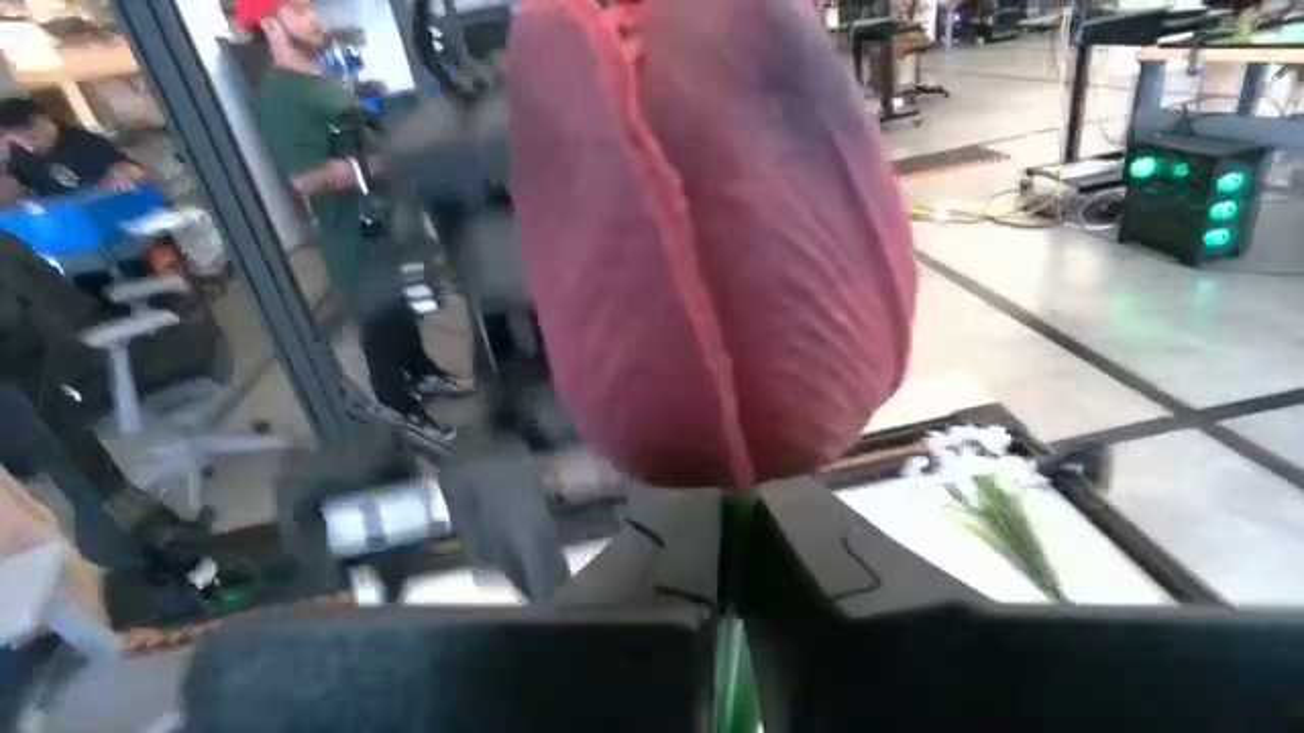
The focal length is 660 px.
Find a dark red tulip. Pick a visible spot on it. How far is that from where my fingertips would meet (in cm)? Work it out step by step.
Where the fingertips would meet: at (713, 475), depth ~ 10.9 cm
Dark red tulip: at (701, 247), depth ~ 7.0 cm
Forward = object depth - fingertip depth = 7.0 - 10.9 = -3.9 cm
Right of the fingertips ~ -0.5 cm
Down from the fingertips ~ -3.1 cm
Total distance = sqrt(forward**2 + right**2 + down**2) = sqrt((-3.9)**2 + (-0.5)**2 + (-3.1)**2) = 5.0 cm
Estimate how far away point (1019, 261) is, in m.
3.15
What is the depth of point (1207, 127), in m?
2.83
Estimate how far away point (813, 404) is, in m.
0.08
